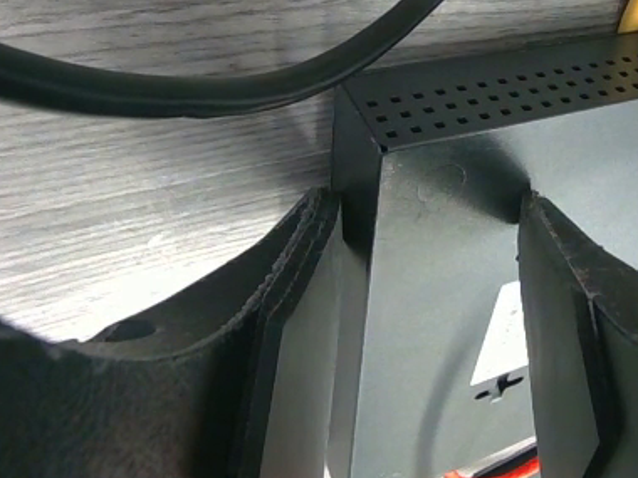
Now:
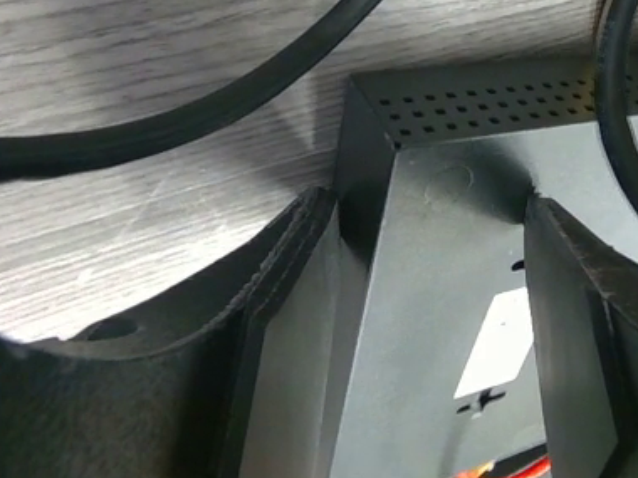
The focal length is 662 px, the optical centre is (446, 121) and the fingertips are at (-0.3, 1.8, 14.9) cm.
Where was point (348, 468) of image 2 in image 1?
[368, 457]
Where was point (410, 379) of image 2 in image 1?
[422, 371]
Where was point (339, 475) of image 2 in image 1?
[361, 464]
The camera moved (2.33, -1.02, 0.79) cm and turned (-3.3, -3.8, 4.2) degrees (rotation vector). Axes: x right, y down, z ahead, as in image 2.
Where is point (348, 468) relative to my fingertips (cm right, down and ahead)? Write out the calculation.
Match in image 1: (368, 457)
Lens distortion: small
Corrected for the turn = (368, 457) rotated by (3.3, 3.8, -4.2) degrees = (436, 412)
Parallax in x = 436 - 348 = 88 px
Pixels from centre = 436 - 446 = -10 px
Depth = (focal length * move right - pixels from centre * move ahead) / parallax = (662 * 2.33 - (-10) * 0.79) / 88 = (1542.46 - (-7.9)) / 88 = 1550.36 / 88 = 17.6 cm
Right of the camera: about -2.6 cm
Down from the camera: about 9.4 cm
From the fingertips = (right, down, depth) - fingertips = (-2.6, 9.4, 17.6) - (-0.3, 1.8, 14.9) = (-2.3, 7.6, 2.7) cm
Between the fingers? no
